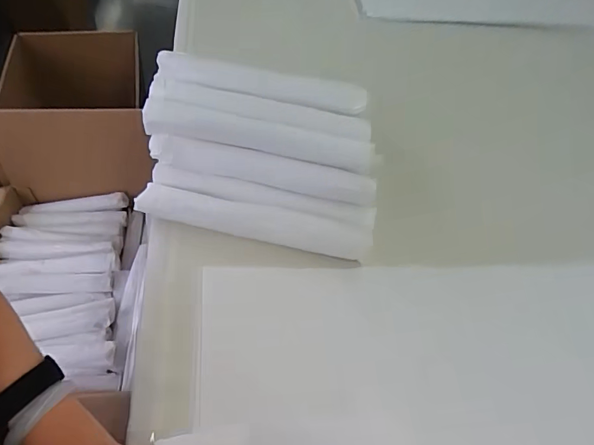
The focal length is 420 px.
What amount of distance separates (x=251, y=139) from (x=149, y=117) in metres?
0.140

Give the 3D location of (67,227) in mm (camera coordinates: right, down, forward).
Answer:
(-593, 12, 1028)

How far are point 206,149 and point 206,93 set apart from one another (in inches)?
2.99

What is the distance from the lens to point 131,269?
3.131 ft

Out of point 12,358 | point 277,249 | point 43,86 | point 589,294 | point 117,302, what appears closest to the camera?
point 12,358

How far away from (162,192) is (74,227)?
2.067 ft

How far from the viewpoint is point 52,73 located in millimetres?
1435

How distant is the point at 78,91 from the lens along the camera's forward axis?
4.822 ft

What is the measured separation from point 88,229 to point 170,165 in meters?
0.610

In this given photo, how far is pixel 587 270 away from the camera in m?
0.592

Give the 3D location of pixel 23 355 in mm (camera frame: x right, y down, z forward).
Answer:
(-223, 109, 321)

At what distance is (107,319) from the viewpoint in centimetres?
86.0

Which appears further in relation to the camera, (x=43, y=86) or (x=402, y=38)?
(x=43, y=86)

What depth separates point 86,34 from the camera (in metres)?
1.319

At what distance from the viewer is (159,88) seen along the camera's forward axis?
0.551 meters

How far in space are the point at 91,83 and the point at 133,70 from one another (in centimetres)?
20.1

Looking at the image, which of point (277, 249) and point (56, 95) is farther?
point (56, 95)

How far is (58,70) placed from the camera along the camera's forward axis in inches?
56.35

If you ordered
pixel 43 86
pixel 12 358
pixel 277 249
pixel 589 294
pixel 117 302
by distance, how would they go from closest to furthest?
pixel 12 358, pixel 277 249, pixel 589 294, pixel 117 302, pixel 43 86

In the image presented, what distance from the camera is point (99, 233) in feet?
3.320

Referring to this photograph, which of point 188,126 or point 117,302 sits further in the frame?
point 117,302

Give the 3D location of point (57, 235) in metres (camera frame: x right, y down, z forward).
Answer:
(-0.602, 0.032, 0.999)

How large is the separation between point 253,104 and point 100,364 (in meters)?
0.628
